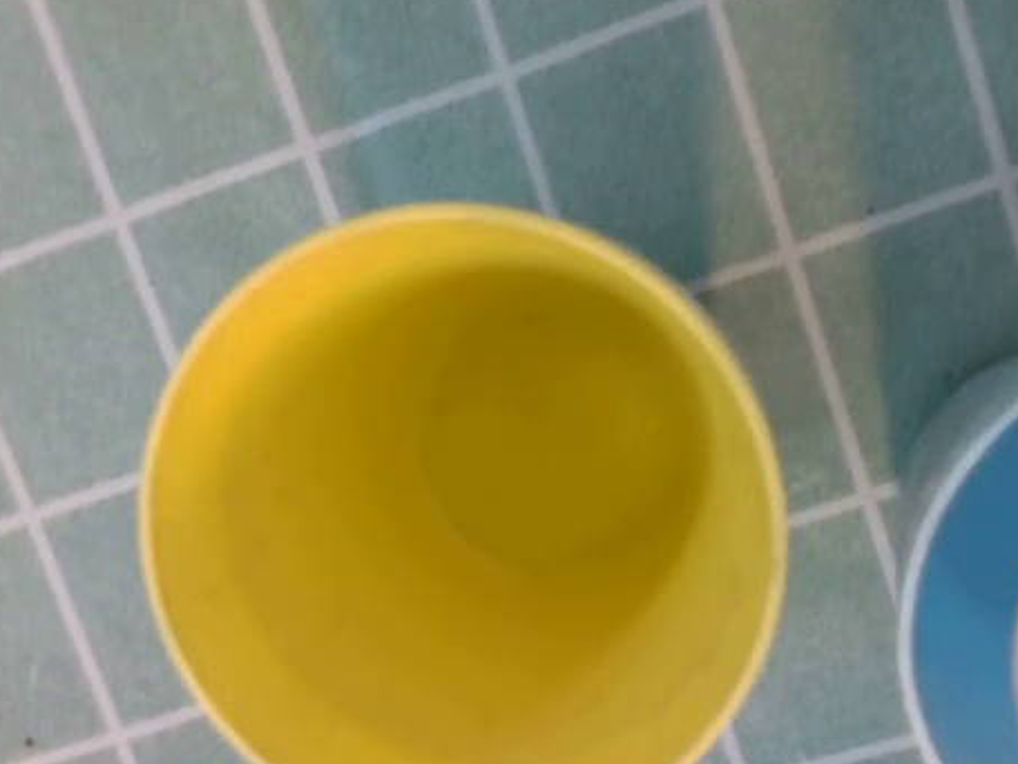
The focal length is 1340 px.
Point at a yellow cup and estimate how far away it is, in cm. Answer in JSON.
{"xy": [463, 494], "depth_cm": 25.0}
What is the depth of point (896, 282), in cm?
24.6
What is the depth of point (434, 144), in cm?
25.0
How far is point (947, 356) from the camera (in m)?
0.247
